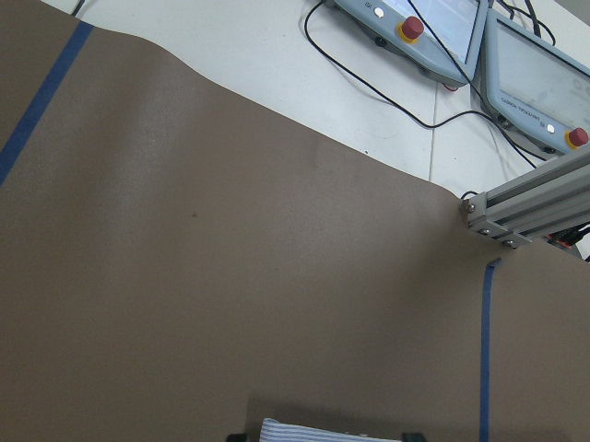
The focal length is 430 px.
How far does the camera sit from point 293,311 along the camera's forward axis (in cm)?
31.5

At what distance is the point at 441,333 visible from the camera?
1.198ft

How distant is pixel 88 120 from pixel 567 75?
80.8cm

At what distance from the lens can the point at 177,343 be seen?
0.274 m

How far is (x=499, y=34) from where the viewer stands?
713mm

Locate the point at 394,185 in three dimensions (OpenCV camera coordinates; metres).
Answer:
(0.092, -0.035, 0.398)

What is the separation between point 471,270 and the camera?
0.405m

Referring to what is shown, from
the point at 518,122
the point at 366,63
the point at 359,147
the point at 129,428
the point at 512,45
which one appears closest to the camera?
the point at 129,428

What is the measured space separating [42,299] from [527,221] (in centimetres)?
38.5

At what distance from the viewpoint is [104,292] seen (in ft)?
0.871

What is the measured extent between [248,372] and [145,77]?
0.229 metres

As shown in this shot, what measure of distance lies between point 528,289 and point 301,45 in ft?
1.294

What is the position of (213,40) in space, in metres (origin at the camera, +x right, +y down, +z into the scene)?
(-0.095, -0.214, 0.499)

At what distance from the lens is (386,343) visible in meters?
0.339

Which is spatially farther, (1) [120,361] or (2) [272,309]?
(2) [272,309]

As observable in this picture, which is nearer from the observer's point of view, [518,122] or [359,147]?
[359,147]

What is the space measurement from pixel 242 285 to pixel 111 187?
11.2cm

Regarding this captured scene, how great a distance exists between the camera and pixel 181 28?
48.5 centimetres

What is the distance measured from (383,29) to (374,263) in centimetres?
37.9

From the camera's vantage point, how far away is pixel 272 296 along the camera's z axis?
312mm

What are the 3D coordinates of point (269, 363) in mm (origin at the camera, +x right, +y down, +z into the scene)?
(-18, 96, 295)

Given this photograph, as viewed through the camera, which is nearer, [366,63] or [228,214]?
[228,214]

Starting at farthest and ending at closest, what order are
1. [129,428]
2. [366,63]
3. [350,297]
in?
[366,63] → [350,297] → [129,428]
